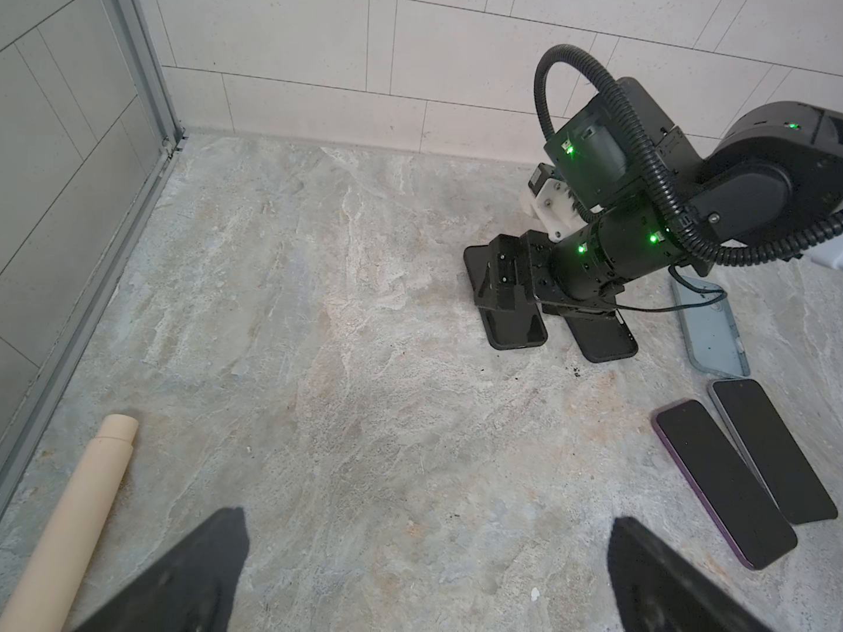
The remaining forward travel before the fingers are even with the beige tube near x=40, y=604 is 8 cm.
To bring the jaws onto the beige tube vertically in the wrist view, the gripper should travel 18 cm down.
The TCP must translate sideways to align with the beige tube, by 25 cm left.
